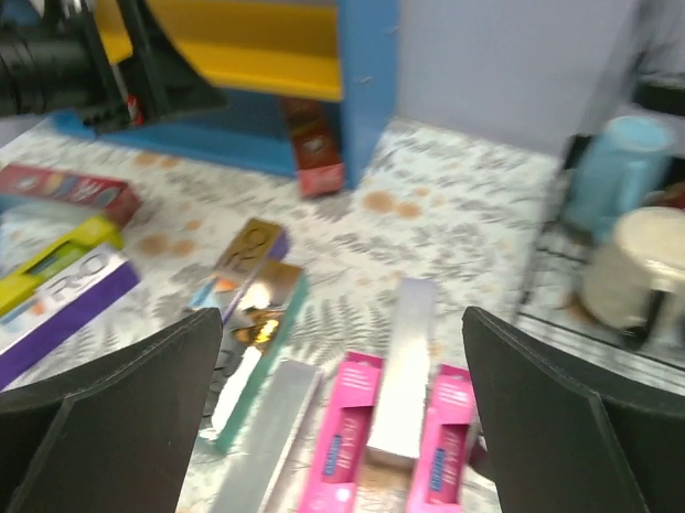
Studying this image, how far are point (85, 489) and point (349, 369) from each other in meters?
0.32

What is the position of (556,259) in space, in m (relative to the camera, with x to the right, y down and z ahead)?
(0.241, 0.004, 0.484)

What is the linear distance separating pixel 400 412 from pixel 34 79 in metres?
0.36

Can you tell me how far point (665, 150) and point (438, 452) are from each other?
1.142 feet

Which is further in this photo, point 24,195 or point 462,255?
point 24,195

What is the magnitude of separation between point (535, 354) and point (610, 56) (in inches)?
20.77

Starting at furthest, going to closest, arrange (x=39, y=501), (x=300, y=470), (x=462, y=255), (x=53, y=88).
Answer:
1. (x=462, y=255)
2. (x=300, y=470)
3. (x=53, y=88)
4. (x=39, y=501)

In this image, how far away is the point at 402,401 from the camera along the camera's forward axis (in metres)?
0.35

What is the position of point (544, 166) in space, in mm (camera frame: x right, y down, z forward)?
(274, -123, 585)

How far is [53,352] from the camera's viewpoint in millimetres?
449

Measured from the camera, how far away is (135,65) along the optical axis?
1.068 feet

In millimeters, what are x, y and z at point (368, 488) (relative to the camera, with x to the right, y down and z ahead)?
(22, 191, 353)

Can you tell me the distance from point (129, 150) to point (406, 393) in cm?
55.6

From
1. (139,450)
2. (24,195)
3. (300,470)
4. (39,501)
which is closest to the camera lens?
(39,501)

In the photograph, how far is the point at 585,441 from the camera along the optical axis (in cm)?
7.3

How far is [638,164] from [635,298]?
0.13 meters

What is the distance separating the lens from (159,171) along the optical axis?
2.049 ft

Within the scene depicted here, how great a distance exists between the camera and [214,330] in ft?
0.46

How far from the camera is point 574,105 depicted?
54.1 centimetres

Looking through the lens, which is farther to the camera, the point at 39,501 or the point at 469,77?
the point at 469,77

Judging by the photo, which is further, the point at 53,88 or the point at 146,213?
the point at 146,213

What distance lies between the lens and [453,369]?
0.39 m

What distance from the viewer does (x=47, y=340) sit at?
1.441ft
